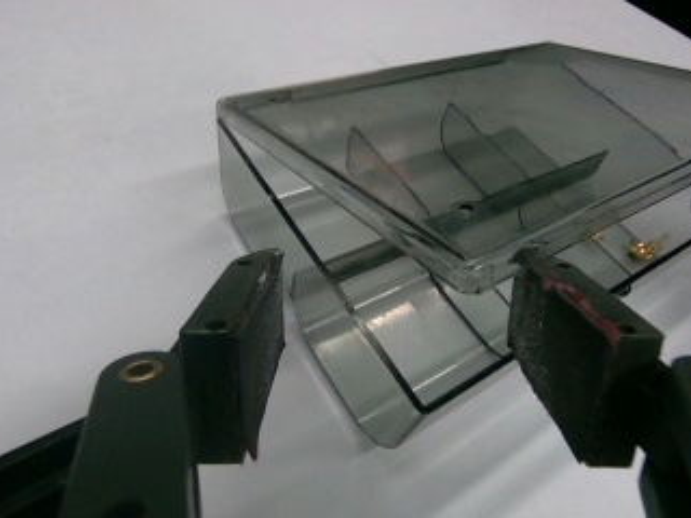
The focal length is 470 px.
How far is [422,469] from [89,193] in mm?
166

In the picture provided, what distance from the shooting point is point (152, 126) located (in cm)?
22.4

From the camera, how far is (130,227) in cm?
18.6

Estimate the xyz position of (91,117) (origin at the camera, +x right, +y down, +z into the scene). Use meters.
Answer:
(-0.119, -0.066, 0.220)

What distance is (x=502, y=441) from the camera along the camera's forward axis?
160 mm

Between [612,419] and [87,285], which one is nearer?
[612,419]

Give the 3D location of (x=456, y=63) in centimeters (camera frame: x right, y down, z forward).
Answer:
(5.2, -9.2, 22.0)

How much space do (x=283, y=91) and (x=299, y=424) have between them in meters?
0.121

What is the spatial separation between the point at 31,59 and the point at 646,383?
291 mm

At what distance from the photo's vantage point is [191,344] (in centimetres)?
6.3

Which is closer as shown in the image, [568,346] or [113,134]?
[568,346]

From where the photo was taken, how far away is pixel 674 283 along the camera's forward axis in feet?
0.737

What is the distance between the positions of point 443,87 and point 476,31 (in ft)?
0.585

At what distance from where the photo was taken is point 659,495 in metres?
0.061

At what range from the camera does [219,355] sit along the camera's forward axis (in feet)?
0.209

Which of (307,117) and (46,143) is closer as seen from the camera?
(307,117)

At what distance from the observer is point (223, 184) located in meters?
0.187
